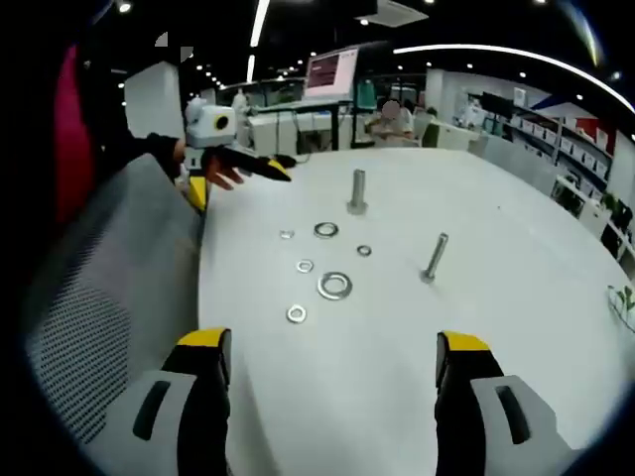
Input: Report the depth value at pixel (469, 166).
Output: 638 mm
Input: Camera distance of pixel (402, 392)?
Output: 124 mm
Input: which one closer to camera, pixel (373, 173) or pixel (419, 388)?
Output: Pixel (419, 388)
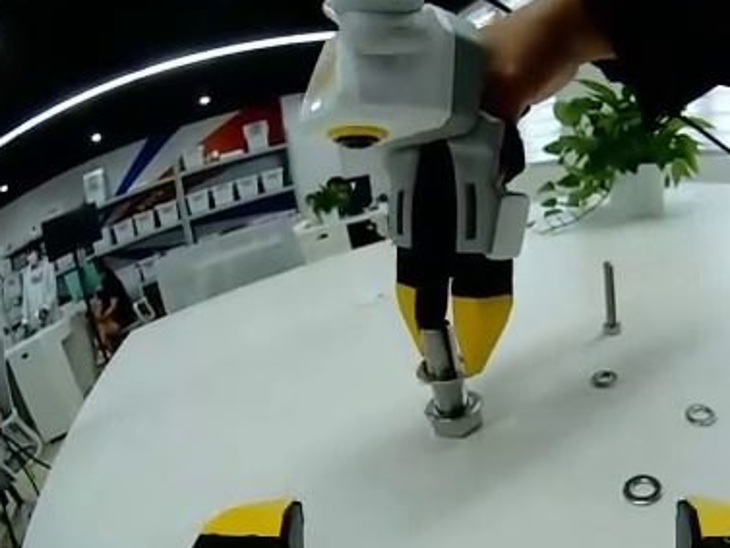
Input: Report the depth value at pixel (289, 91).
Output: 5623 mm
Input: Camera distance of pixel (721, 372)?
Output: 184 mm
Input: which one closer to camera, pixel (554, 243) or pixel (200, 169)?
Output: Pixel (554, 243)
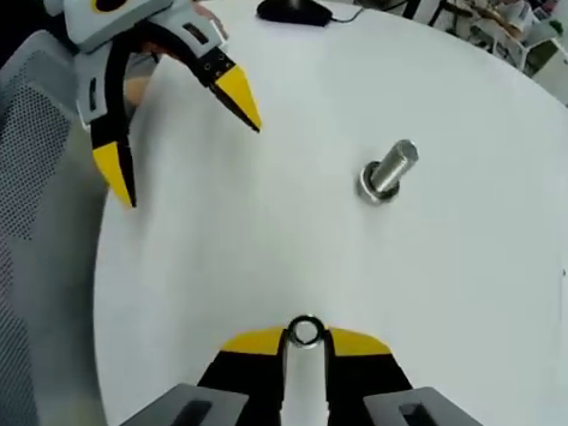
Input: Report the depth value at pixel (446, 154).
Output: 233 mm
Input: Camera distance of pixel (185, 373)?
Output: 159 mm
